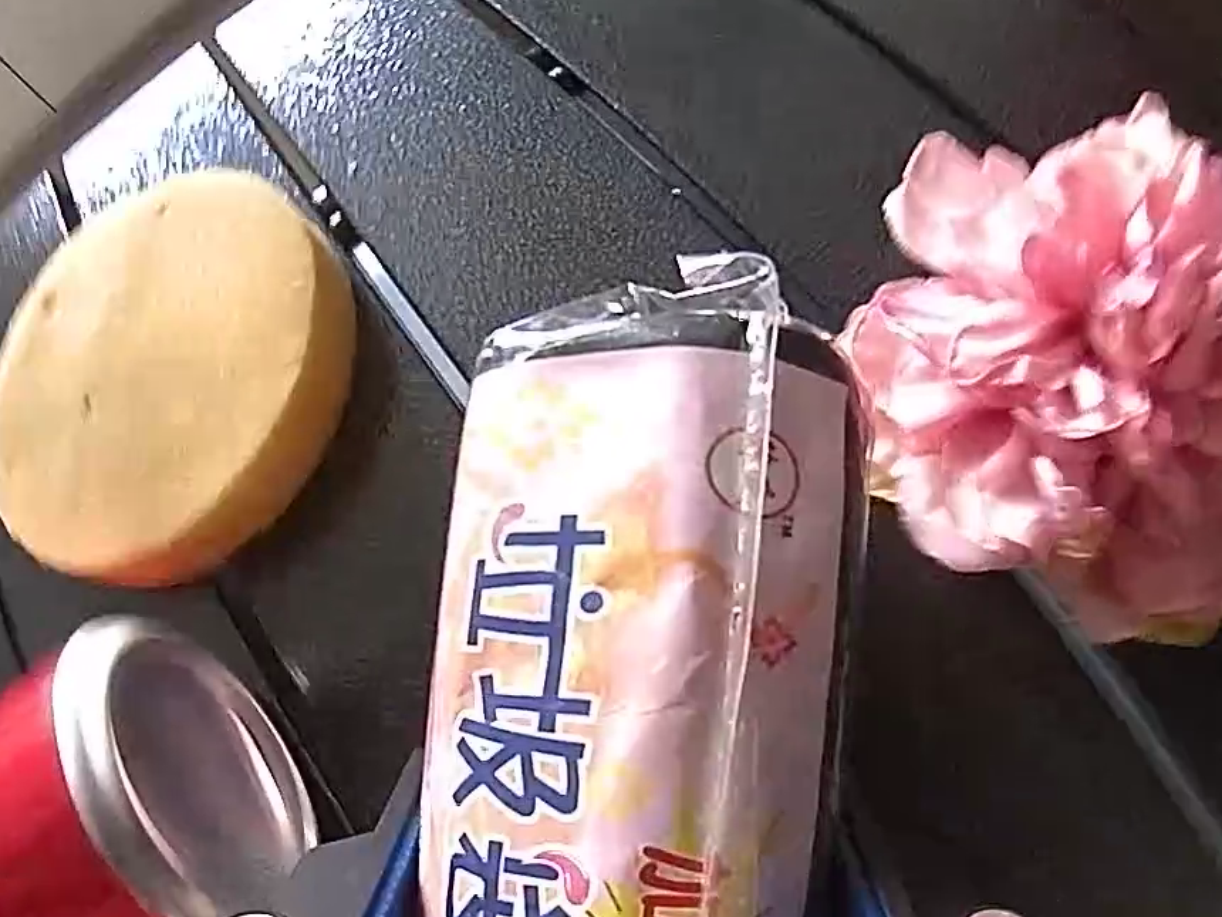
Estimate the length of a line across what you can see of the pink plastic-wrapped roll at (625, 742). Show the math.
True size ≈ 4.8 cm
Endpoints: (426, 723), (830, 762)
Apparent size = √((830 - 426)² + (762 - 723)²) = 406 px
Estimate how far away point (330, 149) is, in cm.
22.9
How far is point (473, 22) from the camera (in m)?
0.232
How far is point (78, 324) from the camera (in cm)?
19.9
